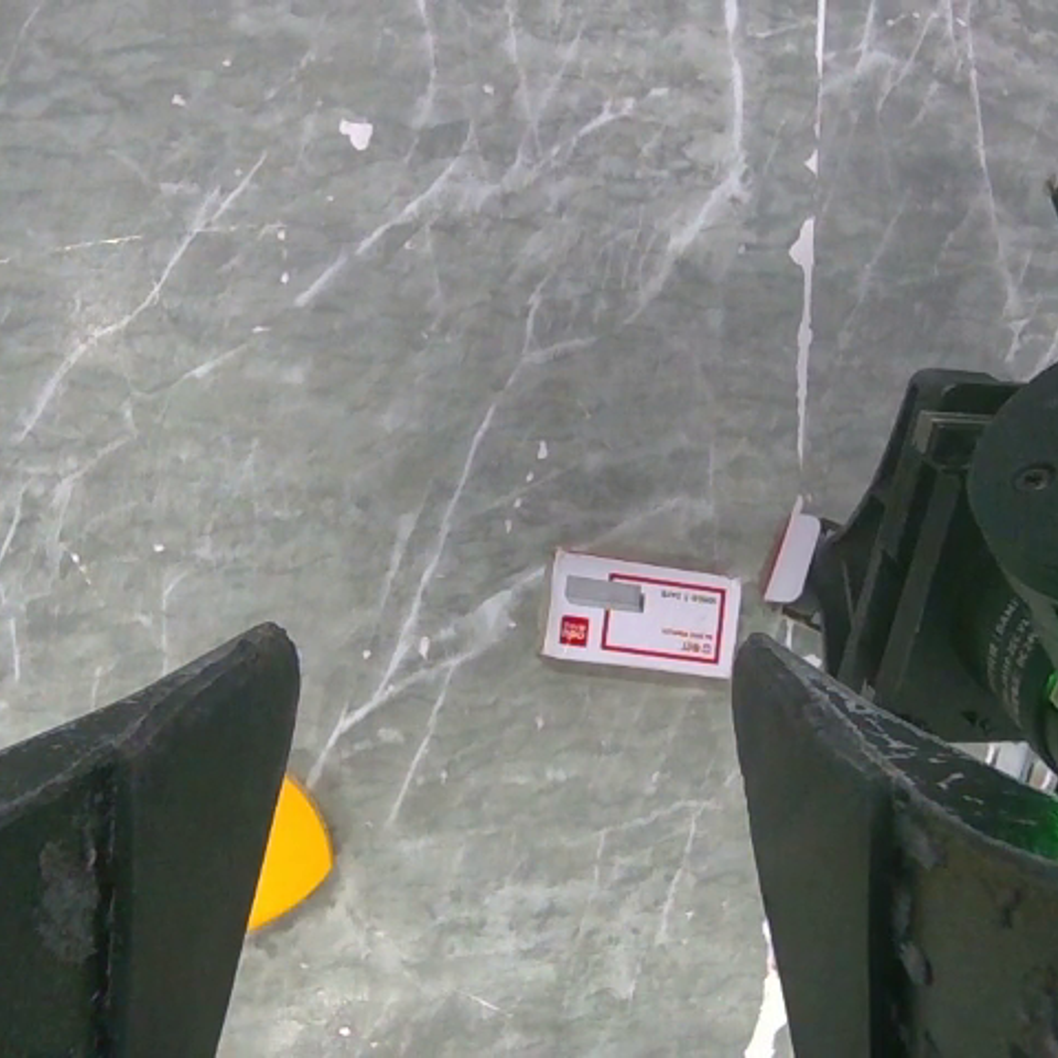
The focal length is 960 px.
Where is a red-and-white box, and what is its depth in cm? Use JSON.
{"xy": [640, 616], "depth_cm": 33.5}
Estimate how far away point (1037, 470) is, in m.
0.14
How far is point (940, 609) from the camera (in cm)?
24.0
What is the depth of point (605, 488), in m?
0.35
